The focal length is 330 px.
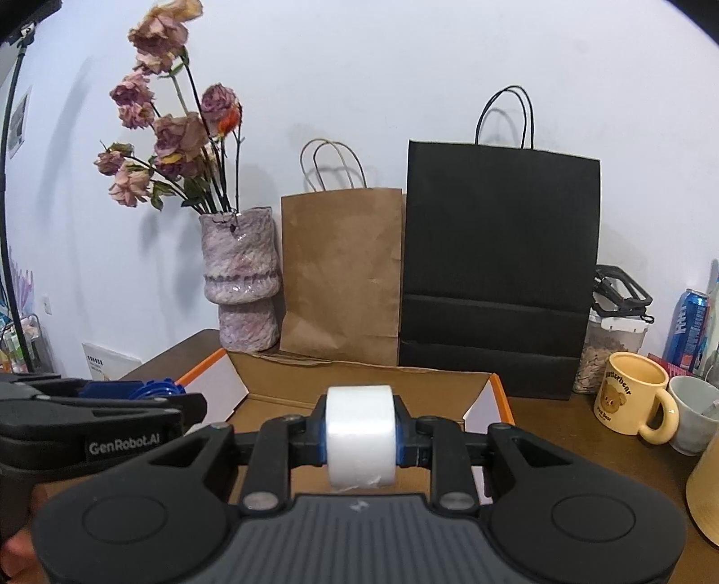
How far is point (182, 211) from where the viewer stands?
635mm

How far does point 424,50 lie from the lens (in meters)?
0.40

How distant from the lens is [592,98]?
341 mm

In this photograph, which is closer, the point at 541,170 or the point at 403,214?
the point at 541,170

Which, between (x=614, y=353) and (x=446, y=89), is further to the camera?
(x=446, y=89)

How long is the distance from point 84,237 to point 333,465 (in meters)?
1.16

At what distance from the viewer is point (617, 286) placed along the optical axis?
0.39 meters

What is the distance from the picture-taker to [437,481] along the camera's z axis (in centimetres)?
6.5

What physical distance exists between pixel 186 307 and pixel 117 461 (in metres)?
0.71

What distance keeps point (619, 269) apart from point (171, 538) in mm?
582

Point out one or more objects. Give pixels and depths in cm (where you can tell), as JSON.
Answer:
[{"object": "blue cap", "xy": [150, 393]}, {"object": "yellow bear mug", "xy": [629, 397], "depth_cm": 30.1}, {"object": "white cup", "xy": [692, 413]}, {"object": "blue can", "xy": [687, 327]}, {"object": "white tape roll", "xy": [359, 433], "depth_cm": 10.0}]

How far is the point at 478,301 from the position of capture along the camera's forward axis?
0.41 metres

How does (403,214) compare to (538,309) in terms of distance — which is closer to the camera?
(538,309)

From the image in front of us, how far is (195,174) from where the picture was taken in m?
0.41

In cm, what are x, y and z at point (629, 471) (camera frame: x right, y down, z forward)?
(29.9, 16.3, 25.5)

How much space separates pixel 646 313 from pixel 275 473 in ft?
1.69

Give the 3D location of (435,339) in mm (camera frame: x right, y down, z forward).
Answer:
(99, 20, 440)

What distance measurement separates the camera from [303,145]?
0.51 meters
